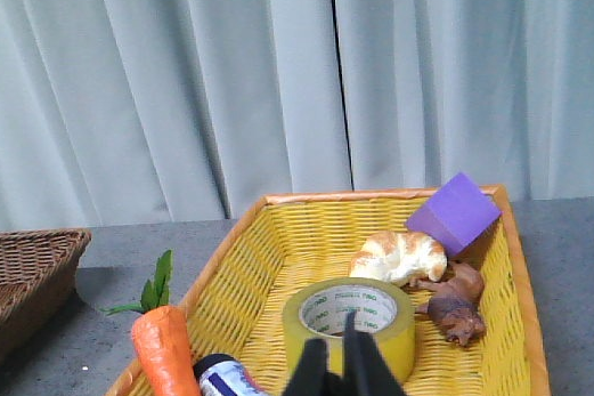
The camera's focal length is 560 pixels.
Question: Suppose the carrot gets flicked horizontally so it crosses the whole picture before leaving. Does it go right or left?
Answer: right

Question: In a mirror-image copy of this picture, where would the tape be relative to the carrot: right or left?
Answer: left

